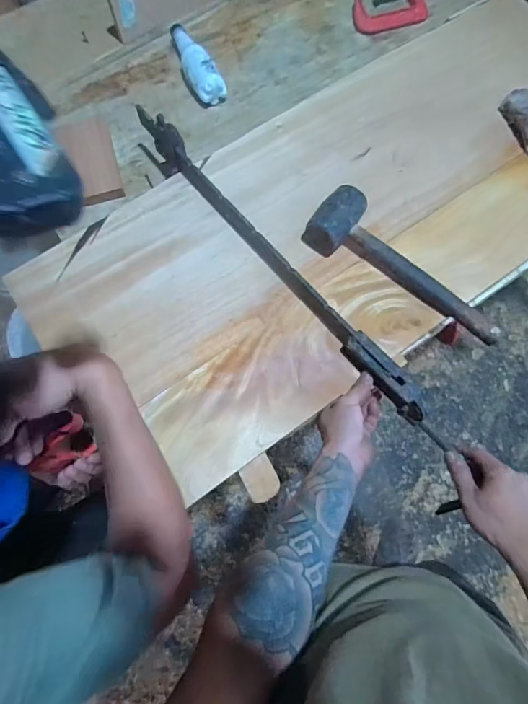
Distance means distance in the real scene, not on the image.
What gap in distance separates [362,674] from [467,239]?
2.017ft

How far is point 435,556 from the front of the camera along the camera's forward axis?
49.81 inches

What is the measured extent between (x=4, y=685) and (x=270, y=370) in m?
0.422

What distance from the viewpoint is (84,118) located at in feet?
2.557

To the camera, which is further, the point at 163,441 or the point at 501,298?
the point at 501,298

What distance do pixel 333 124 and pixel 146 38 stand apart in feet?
1.528

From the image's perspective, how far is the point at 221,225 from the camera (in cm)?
66.8

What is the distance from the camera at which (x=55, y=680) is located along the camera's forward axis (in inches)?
11.09

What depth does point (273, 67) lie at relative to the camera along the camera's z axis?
832 millimetres

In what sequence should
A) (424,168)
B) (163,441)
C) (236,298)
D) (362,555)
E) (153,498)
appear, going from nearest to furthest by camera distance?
1. (153,498)
2. (163,441)
3. (236,298)
4. (424,168)
5. (362,555)

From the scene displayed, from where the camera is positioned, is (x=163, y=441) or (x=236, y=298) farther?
(x=236, y=298)

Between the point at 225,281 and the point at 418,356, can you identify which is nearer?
the point at 225,281

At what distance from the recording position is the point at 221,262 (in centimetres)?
64.9

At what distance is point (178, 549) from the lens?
0.415m

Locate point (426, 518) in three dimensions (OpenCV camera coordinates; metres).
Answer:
(0.521, 0.535, 1.299)

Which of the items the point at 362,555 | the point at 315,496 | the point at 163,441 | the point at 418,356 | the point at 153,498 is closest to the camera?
the point at 153,498

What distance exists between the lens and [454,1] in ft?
2.858

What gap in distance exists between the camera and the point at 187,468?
21.43 inches

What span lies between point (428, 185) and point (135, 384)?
1.891ft

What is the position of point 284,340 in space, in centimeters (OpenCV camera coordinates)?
(3.1, -1.7, 60.4)

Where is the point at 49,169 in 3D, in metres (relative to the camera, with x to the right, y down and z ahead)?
(-0.106, -0.090, 0.201)

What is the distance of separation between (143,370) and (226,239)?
0.819ft

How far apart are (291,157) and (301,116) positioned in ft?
0.305
